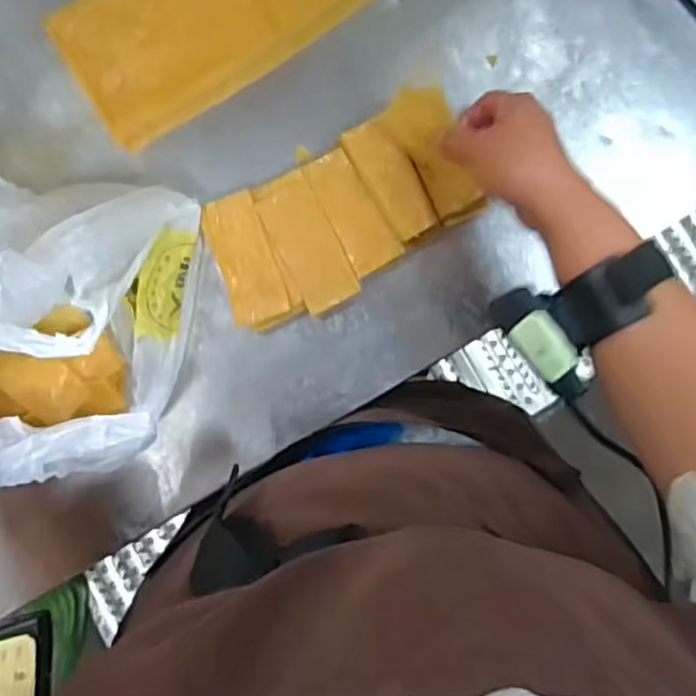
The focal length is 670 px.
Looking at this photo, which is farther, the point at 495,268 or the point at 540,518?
the point at 495,268

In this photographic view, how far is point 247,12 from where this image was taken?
45.9cm

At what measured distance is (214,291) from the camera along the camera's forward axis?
502 mm

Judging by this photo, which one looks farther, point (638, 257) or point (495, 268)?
point (495, 268)

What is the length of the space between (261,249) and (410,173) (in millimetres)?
123

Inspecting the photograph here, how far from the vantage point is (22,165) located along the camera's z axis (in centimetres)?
49.2

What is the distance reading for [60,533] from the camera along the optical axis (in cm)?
52.1

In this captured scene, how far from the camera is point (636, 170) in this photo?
50.3 cm

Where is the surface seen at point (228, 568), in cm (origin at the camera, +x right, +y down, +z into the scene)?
(-5.1, 8.8, 31.4)

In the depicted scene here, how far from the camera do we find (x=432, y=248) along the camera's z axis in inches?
19.98

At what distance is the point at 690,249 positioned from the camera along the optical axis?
1343mm

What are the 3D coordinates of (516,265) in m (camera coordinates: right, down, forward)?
(0.132, -0.069, 0.509)

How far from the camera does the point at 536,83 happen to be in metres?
0.497

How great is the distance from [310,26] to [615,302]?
11.82 inches

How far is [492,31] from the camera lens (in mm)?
491

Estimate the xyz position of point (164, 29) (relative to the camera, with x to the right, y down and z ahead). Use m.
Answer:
(-0.138, -0.241, 0.462)

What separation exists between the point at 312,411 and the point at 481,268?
167 mm

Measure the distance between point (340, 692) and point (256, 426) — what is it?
33.0cm

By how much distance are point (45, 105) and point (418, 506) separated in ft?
1.304

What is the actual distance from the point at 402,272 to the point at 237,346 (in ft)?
0.444
